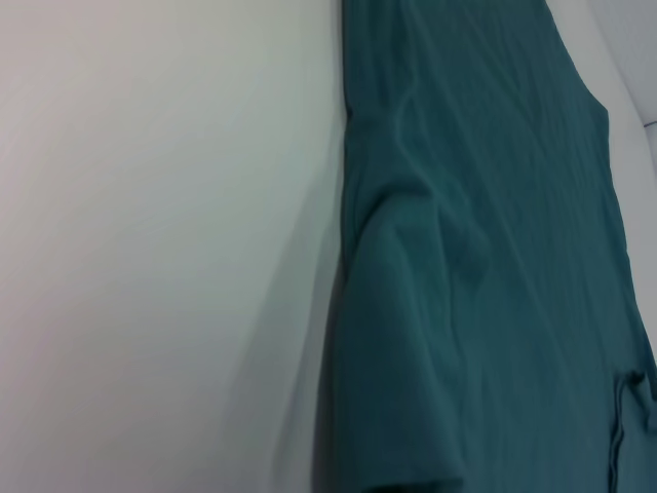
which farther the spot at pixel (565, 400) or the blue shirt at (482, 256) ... the spot at pixel (565, 400)
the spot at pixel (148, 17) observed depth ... 19.0 cm
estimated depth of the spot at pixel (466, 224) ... 32.0 cm
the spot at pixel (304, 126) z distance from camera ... 24.4 cm
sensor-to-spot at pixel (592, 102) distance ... 75.4 cm
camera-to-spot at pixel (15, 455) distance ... 12.7 cm
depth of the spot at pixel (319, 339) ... 21.8 cm
